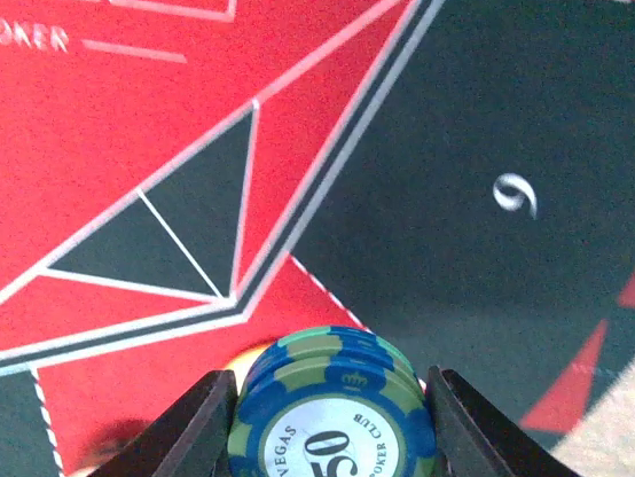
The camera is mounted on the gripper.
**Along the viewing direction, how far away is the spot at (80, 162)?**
130 millimetres

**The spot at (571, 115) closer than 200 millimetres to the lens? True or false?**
true

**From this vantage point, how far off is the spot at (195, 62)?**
125 millimetres

